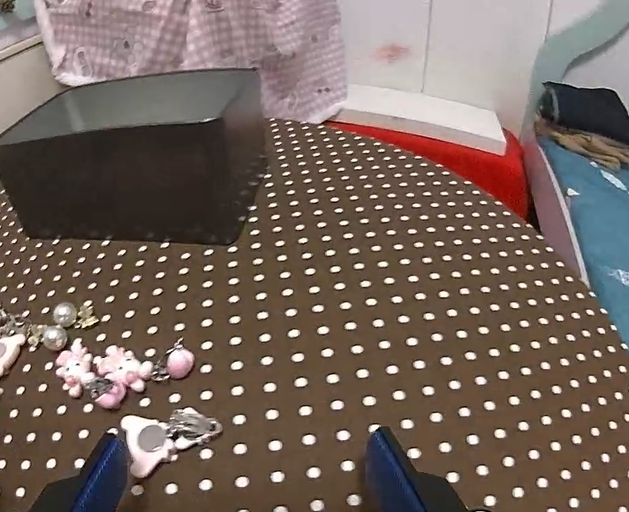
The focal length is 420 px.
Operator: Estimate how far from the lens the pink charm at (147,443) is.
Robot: 12.3cm
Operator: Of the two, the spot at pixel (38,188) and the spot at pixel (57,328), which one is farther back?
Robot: the spot at pixel (38,188)
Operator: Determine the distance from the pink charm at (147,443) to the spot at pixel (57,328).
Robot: 7.4cm
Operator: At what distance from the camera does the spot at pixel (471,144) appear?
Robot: 119.3cm
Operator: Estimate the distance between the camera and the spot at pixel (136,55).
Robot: 78.2cm
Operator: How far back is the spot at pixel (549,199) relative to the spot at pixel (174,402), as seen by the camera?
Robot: 85.9cm
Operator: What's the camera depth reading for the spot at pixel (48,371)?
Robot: 15.0cm
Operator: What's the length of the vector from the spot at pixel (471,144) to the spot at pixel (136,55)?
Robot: 93.5cm
